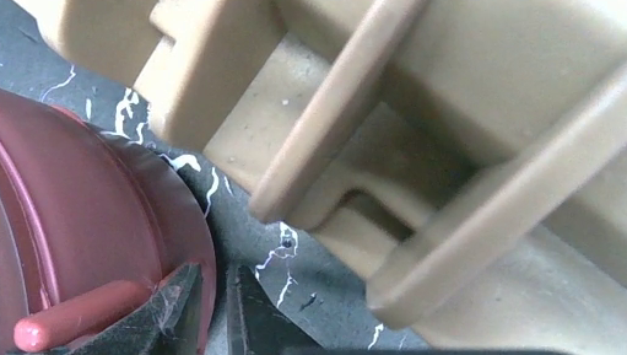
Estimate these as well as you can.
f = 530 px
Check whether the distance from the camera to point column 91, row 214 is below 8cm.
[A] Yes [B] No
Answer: B
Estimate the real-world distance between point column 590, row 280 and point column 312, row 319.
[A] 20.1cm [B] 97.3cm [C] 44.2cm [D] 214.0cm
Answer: A
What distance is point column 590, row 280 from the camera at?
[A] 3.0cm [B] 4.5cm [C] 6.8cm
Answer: C
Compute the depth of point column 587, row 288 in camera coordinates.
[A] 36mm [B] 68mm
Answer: B
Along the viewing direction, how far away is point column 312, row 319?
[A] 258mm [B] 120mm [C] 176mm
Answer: A
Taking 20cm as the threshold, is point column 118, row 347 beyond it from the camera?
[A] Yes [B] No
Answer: B
